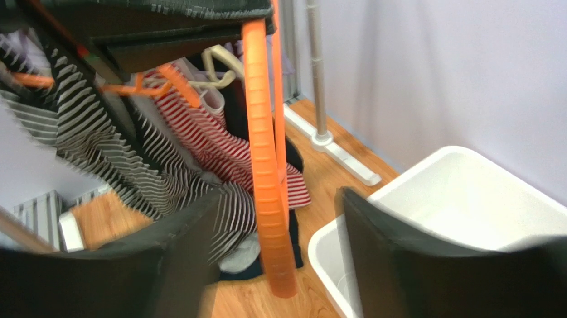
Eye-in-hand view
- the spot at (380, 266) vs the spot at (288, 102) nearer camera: the spot at (380, 266)
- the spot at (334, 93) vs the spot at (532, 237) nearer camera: the spot at (532, 237)
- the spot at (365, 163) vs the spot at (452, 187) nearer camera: the spot at (452, 187)
